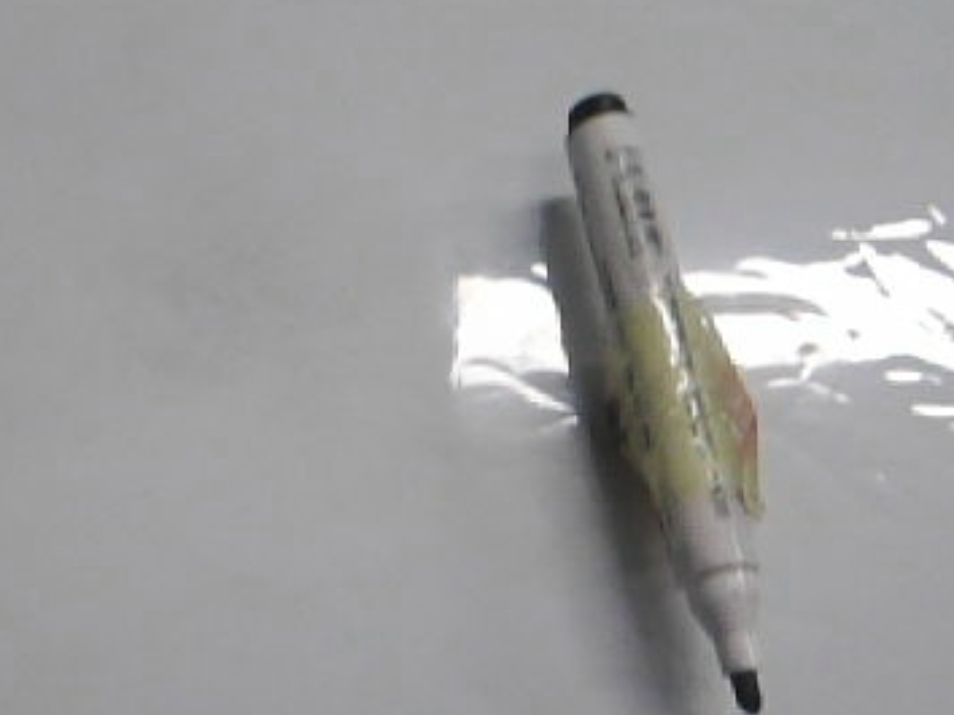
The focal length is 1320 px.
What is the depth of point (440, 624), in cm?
26.4
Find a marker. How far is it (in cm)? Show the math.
Pixel: (680, 397)
Edges: (569, 130), (756, 599)
Span in pixels = sqrt((756 - 569)^2 + (599 - 130)^2) = 505 px
True span: about 10.6 cm
Distance = focal length * true span / span in pixels = 1320 * 10.6 / 505 = 27.7 cm
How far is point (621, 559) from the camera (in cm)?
27.0
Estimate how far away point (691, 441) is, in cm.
25.1
